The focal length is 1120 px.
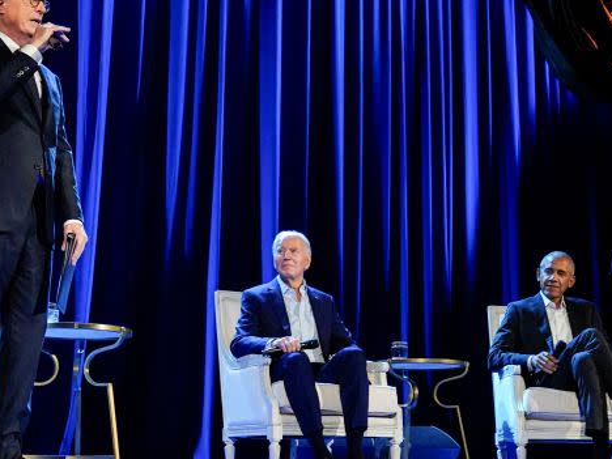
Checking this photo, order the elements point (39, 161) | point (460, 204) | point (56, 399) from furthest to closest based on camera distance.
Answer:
1. point (460, 204)
2. point (56, 399)
3. point (39, 161)

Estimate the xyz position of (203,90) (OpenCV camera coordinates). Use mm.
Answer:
(-518, -699, 5666)

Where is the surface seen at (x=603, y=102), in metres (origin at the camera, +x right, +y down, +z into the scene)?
(1.66, -0.71, 6.24)

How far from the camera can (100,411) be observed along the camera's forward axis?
5269 mm

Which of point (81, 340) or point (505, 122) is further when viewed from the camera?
point (505, 122)

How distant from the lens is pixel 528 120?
21.1 ft

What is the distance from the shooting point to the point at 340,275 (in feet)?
19.1

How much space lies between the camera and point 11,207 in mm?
2868

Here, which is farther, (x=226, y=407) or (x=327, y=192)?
(x=327, y=192)

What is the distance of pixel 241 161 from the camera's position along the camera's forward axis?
5.72 meters

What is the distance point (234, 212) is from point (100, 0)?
1.24 meters

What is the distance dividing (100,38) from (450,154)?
201 centimetres

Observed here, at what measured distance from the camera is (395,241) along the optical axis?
6.02 meters

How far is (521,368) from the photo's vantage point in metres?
4.77

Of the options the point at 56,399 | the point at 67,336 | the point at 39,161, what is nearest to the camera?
the point at 39,161

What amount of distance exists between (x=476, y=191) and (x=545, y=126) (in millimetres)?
616

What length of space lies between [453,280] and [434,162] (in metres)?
0.66

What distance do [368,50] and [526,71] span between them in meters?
1.01

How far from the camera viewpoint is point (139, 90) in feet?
18.1

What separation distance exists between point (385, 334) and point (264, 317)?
1566mm

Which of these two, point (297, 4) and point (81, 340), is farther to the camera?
point (297, 4)

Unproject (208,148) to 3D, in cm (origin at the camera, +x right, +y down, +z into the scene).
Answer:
(-49, -41, 563)

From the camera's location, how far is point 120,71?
18.2ft
